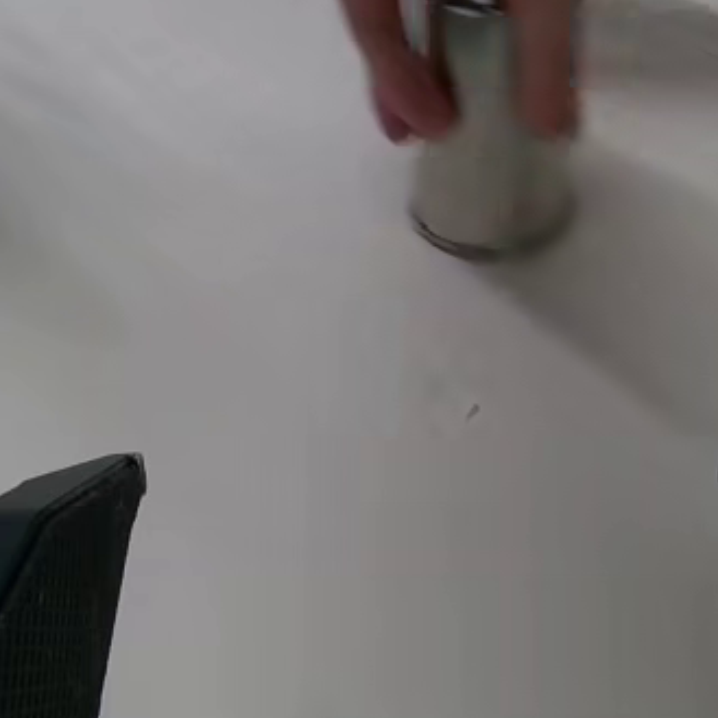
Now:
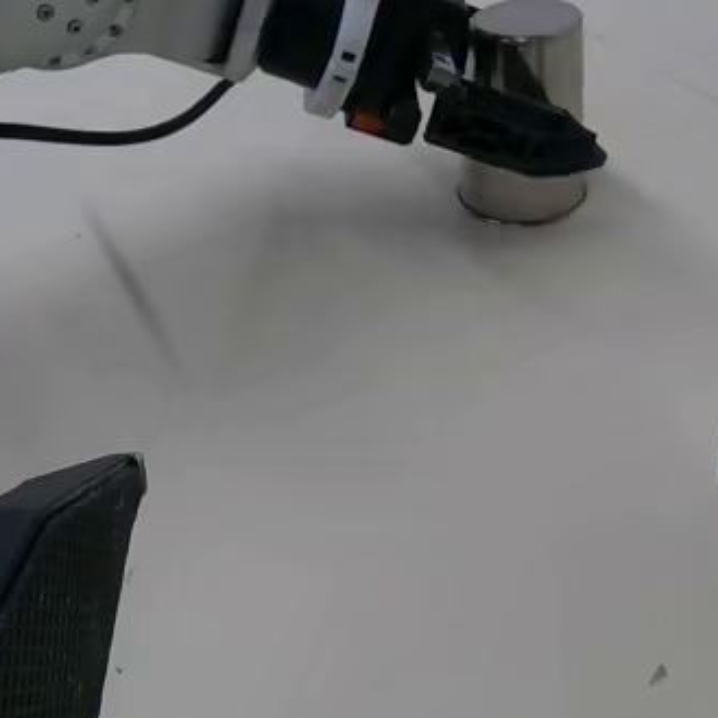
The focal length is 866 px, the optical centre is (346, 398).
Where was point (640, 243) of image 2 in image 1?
hidden
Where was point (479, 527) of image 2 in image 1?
[287, 315]
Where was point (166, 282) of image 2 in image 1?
out of view
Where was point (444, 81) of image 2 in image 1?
moved
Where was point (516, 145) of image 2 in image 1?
moved
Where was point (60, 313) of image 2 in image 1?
out of view
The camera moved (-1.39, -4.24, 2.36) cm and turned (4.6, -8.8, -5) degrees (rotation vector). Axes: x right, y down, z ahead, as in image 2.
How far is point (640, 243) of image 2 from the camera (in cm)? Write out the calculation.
In image 1: hidden, so can't triangulate
Depth ≈ 35.5 cm
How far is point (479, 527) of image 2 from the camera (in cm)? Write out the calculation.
In image 1: (287, 315)
Lens distortion: small
With the camera's turn undone = (287, 315) rotated by (-4.6, 8.8, 5) degrees = (425, 386)
Parallax in y = 386 - 527 = -141 px
Pixels from centre = 386 - 398 = -12 px
Depth = (focal length × move down - pixels from centre × move ahead) / parallax = (866 × (-4.24) - (-12) × 2.36) / (-141) = (-3671.84 - (-28.32)) / (-141) = -3643.52 / (-141) = 25.8 cm
